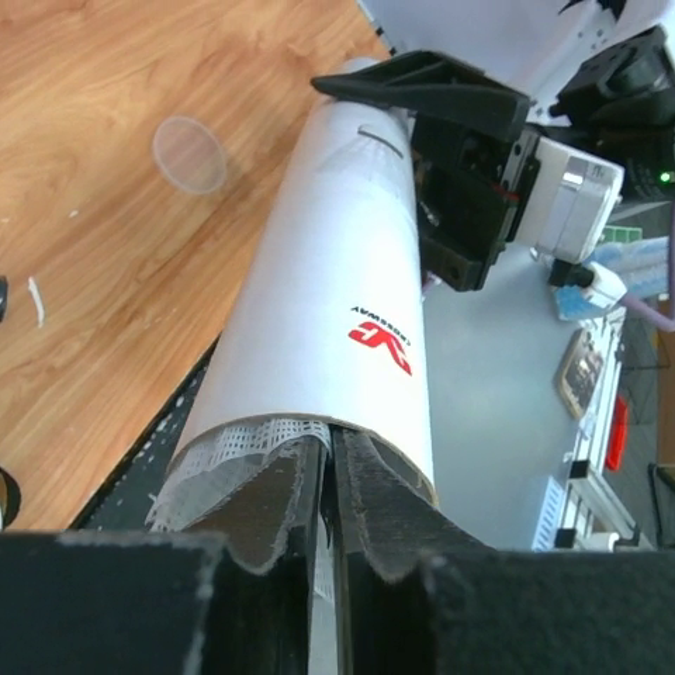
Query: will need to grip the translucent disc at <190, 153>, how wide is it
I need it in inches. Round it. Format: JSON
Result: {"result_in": 3}
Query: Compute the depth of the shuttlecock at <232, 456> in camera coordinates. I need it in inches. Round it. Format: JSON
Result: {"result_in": 5}
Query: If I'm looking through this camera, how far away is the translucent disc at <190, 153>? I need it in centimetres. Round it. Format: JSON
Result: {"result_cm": 50}
